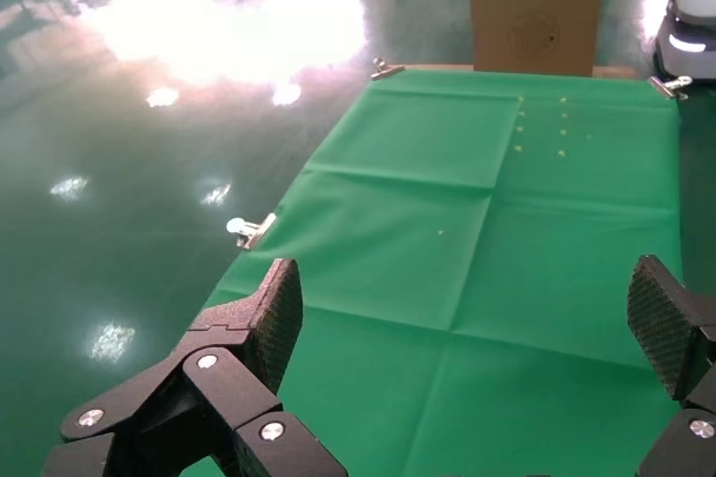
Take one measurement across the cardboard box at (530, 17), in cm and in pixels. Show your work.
Real size ≈ 38.4 cm
Edges: (472, 17), (598, 17)
Apparent size = 598 − 472 = 126 px
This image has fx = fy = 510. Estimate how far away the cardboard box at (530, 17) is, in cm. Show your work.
Depth = focal length × real size / apparent size = 510 × 38.4 / 126 = 155.4 cm
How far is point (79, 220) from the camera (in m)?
1.614
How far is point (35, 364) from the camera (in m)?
1.258
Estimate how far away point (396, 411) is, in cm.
55.9
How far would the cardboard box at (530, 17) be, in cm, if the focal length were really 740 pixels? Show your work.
Depth = focal length × real size / apparent size = 740 × 38.4 / 126 = 225.5 cm
